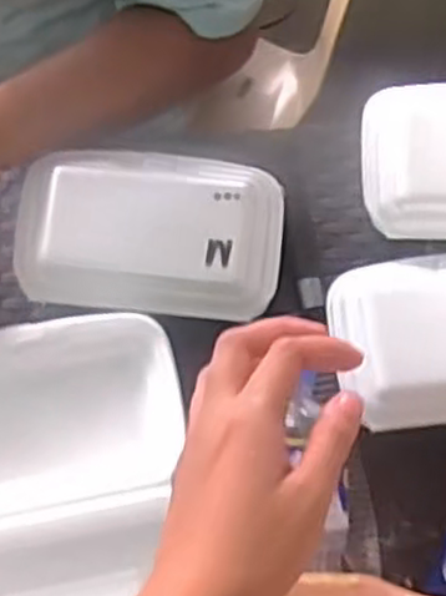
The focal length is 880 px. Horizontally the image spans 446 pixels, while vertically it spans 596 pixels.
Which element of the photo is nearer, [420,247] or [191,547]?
[191,547]

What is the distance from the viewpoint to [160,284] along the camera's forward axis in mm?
588

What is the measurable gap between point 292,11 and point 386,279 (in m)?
0.469

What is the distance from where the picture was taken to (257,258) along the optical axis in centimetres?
60.0

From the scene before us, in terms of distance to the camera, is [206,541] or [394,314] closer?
[206,541]

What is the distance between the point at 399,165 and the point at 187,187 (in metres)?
0.145

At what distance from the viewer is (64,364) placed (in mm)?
576

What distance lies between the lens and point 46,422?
22.57 inches

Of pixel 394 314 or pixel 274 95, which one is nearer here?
pixel 394 314

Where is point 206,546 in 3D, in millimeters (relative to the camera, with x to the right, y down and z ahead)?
(-7, 99, 345)

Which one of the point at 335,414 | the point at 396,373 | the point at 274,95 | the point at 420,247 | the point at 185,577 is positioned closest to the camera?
the point at 185,577

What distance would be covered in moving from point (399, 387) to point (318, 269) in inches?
4.30

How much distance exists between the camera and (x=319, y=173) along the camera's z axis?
2.138ft

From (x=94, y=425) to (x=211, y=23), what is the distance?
0.303 metres

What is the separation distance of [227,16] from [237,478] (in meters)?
0.412

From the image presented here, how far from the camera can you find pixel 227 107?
99.6 centimetres

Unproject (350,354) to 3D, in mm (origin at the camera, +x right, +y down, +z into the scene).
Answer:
(56, 25, 392)

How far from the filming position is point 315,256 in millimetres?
632

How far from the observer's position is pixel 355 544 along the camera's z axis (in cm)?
57.2

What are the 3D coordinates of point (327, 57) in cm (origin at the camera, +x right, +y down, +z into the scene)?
(10.6, -24.5, 93.3)

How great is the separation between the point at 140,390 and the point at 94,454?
0.171ft

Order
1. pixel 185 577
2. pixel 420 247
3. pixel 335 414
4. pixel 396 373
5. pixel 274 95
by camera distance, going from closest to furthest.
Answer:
pixel 185 577 → pixel 335 414 → pixel 396 373 → pixel 420 247 → pixel 274 95

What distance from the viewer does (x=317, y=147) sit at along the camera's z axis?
65.7 cm
